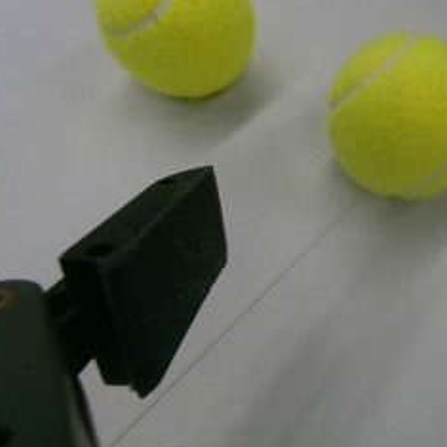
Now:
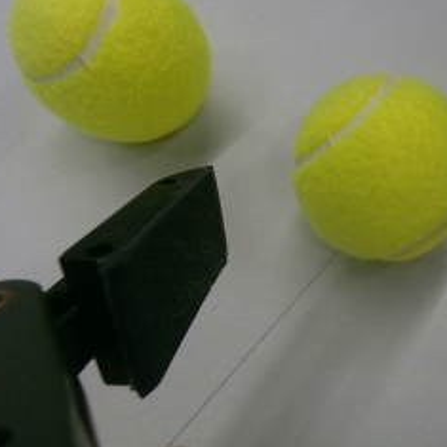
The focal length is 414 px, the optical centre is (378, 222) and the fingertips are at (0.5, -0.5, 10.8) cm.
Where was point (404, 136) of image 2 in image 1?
[426, 76]
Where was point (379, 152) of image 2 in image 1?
[405, 89]
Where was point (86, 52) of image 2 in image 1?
[159, 8]
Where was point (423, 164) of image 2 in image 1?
[441, 101]
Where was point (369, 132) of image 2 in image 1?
[397, 72]
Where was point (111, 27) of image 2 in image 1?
out of view
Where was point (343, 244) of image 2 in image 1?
[369, 174]
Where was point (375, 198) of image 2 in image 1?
[400, 129]
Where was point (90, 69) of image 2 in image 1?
[161, 23]
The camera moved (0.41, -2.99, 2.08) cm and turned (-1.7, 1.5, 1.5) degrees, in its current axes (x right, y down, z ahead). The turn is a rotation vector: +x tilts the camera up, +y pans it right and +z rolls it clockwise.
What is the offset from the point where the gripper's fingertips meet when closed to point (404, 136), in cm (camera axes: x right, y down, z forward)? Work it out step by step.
Match in image 1: (426, 76)
Lens distortion: small
Without the rotation = (426, 76) rotated by (1.7, -1.5, -1.5) degrees = (411, 61)
Parallax in y = 61 − 136 = -75 px
Pixels from centre = 61 − 222 = -161 px
Depth = (focal length × move down − pixels from centre × move ahead) ÷ parallax = (414 × (-2.99) − (-161) × 2.08) ÷ (-75) = (-1237.86 − (-334.88)) ÷ (-75) = -902.98 ÷ (-75) = 12.0 cm
Right of the camera = (x − centre x) × depth ÷ focal length = (404 − 378) × 12.0 ÷ 414 = 0.8 cm
Down from the camera = (y − centre y) × depth ÷ focal length = (136 − 222) × 12.0 ÷ 414 = -2.5 cm
Offset = (right, down, depth) − fingertips = (0.8, -2.5, 12.0) − (0.5, -0.5, 10.8) = (0.3, -2.0, 1.2) cm
If I closed now, would that point be between the fingertips? no
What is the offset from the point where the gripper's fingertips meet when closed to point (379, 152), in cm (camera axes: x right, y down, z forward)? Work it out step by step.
Match in image 1: (405, 89)
Lens distortion: small
Without the rotation = (405, 89) rotated by (1.7, -1.5, -1.5) degrees = (391, 75)
Parallax in y = 75 − 152 = -77 px
Pixels from centre = 75 − 222 = -147 px
Depth = (focal length × move down − pixels from centre × move ahead) ÷ parallax = (414 × (-2.99) − (-147) × 2.08) ÷ (-77) = (-1237.86 − (-305.76)) ÷ (-77) = -932.1 ÷ (-77) = 12.1 cm
Right of the camera = (x − centre x) × depth ÷ focal length = (379 − 378) × 12.1 ÷ 414 = 0.0 cm
Down from the camera = (y − centre y) × depth ÷ focal length = (152 − 222) × 12.1 ÷ 414 = -2.0 cm
Offset = (right, down, depth) − fingertips = (0.0, -2.0, 12.1) − (0.5, -0.5, 10.8) = (-0.5, -1.5, 1.3) cm
If I closed now, would that point be between the fingertips? no
